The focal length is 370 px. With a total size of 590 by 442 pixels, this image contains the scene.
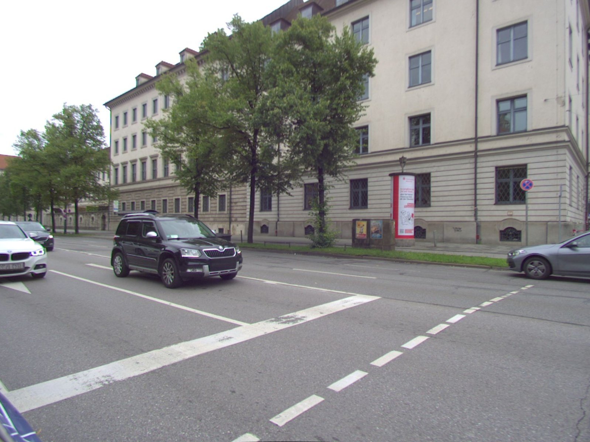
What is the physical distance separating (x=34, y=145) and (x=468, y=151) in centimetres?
5142

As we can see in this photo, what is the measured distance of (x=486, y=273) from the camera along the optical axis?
39.1 feet

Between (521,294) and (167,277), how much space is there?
24.8 ft

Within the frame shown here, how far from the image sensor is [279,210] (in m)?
34.1

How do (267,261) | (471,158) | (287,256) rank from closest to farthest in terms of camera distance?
(267,261)
(287,256)
(471,158)

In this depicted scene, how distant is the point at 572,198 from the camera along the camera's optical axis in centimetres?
2253

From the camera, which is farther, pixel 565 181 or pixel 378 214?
pixel 378 214

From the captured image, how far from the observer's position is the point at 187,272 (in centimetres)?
816

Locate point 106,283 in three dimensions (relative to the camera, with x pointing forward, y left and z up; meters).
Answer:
(9.02, 4.65, -1.49)

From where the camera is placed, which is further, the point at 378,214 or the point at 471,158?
the point at 378,214

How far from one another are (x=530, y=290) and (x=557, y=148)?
15862 millimetres

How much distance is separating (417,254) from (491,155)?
31.9 ft

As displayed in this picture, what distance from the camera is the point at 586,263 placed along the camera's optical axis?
985 centimetres

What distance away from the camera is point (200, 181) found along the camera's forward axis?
27.5 metres

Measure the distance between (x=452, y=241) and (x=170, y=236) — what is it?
62.8 feet

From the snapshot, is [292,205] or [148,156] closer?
[292,205]

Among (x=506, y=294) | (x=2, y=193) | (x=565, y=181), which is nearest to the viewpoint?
(x=506, y=294)

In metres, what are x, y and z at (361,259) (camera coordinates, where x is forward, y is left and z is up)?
(16.94, -3.06, -1.72)

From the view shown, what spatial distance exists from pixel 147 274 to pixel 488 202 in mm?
20715

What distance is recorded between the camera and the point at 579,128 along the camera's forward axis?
26.6 metres

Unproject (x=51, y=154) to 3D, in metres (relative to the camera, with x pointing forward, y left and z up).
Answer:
(40.06, 26.75, 7.06)

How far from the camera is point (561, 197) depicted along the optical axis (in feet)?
66.1

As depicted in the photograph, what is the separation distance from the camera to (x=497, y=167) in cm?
2224
